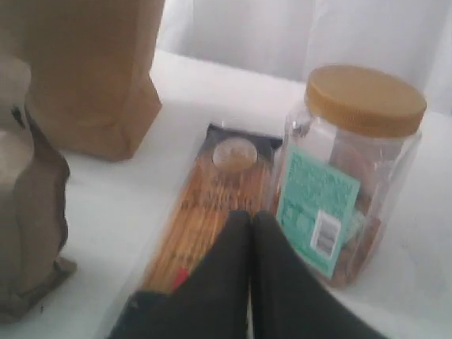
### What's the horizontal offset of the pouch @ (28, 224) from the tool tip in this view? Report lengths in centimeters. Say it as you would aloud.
left: fifteen centimetres

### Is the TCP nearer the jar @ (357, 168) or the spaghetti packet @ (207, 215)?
the jar

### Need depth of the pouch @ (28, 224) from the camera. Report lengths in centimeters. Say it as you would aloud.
twenty-six centimetres

